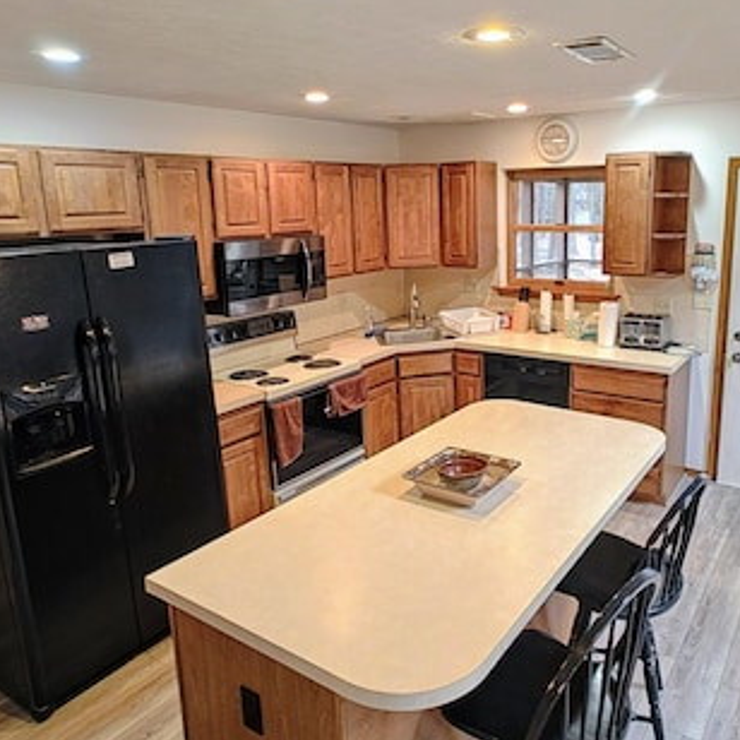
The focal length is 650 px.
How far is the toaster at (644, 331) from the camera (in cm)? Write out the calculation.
Edge pixels: (618, 331), (669, 331)
Real size ~ 33.3 cm
Apparent size = 669 - 618 = 51 px
Distance from the camera = focal length * real size / apparent size = 650 * 33.3 / 51 = 424.4 cm
